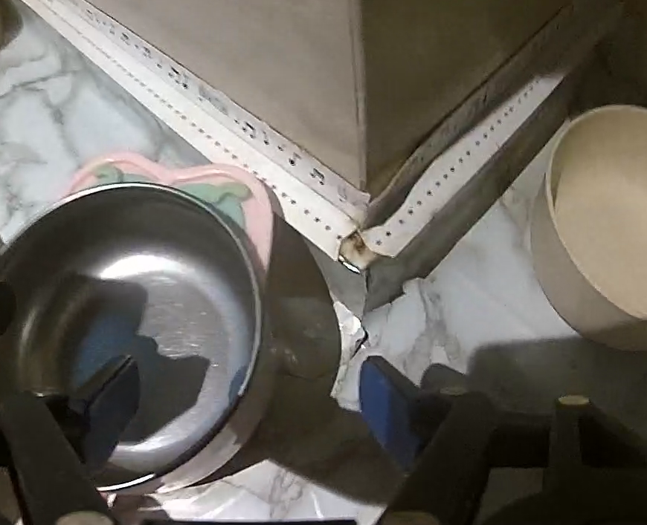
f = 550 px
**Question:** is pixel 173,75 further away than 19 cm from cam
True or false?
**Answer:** True

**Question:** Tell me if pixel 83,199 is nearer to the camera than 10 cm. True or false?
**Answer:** False

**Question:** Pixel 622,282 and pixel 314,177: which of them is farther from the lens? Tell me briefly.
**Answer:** Probably pixel 622,282.

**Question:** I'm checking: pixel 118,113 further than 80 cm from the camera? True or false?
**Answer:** False

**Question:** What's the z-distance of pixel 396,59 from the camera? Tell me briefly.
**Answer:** Maybe 16.1 cm.

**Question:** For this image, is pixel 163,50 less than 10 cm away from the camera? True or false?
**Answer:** False

